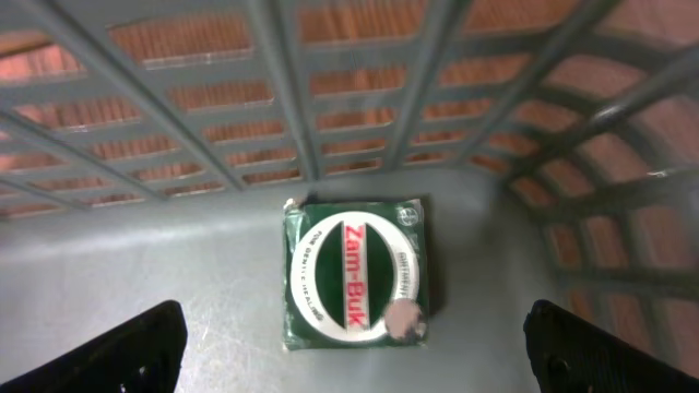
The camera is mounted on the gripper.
The left-right offset of the green Zam-Buk box near 355,272 with respect to the end effector is 2 mm right.
The green Zam-Buk box near 355,272 lies ahead of the gripper tips, along the gripper axis, by 51 mm.
